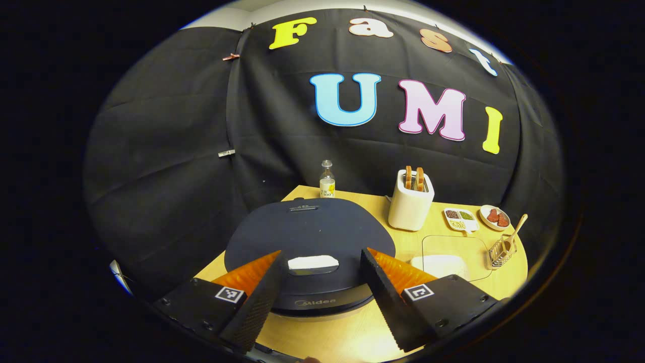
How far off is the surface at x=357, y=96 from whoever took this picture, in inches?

About 24.3 inches

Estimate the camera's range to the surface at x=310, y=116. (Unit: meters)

About 0.714 meters

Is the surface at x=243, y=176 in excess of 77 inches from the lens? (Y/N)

N

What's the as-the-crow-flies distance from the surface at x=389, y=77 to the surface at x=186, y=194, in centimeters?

About 112.5 centimeters

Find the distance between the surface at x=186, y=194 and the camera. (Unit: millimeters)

About 555 millimeters

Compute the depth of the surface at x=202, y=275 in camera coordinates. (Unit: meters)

About 0.272 meters

